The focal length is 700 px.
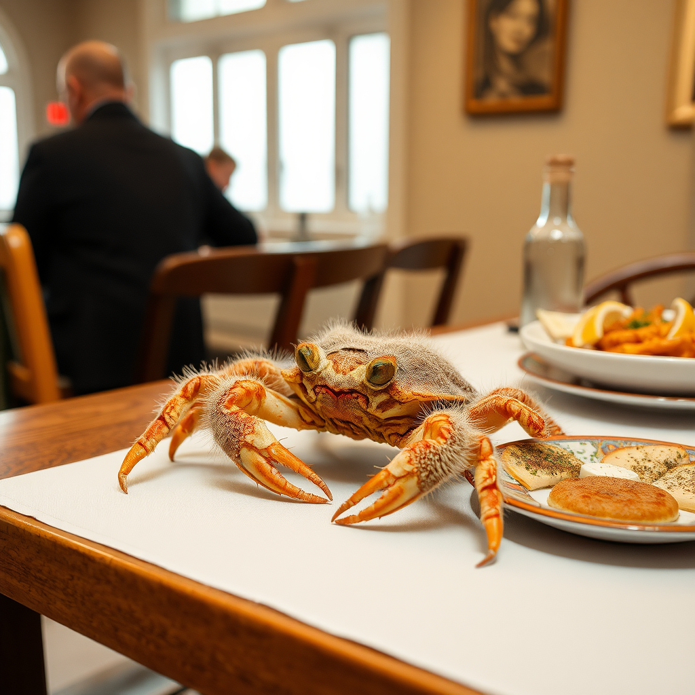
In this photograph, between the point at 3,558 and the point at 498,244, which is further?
the point at 498,244

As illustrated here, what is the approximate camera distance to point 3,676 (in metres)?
0.68

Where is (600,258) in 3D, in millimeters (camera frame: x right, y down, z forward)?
(1138, -397, 3150)

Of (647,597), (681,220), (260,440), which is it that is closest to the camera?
(647,597)

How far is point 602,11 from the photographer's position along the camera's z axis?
2.91 meters

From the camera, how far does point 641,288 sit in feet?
10.00

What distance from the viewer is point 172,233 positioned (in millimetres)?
2150

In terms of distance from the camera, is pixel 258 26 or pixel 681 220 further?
pixel 258 26

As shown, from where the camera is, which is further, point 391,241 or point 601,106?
point 391,241

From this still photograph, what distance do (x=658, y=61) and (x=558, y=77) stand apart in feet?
1.33

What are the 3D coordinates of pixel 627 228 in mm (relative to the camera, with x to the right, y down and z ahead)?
(1213, -516, 3041)

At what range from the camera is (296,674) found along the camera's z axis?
1.04ft

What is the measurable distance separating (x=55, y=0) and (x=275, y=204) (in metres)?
2.68

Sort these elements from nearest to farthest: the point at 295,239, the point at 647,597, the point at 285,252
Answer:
1. the point at 647,597
2. the point at 285,252
3. the point at 295,239

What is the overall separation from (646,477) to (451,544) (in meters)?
0.15

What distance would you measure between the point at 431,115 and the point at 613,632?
3.52 meters

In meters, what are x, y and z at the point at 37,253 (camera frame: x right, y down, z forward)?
(-0.93, -0.28, 2.11)

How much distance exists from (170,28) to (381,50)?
1.68m

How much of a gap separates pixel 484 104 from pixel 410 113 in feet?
1.56

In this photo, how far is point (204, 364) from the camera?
0.56m

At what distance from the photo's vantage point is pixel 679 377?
0.67 meters

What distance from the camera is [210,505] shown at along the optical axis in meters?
0.44

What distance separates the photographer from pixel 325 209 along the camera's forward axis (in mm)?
4605
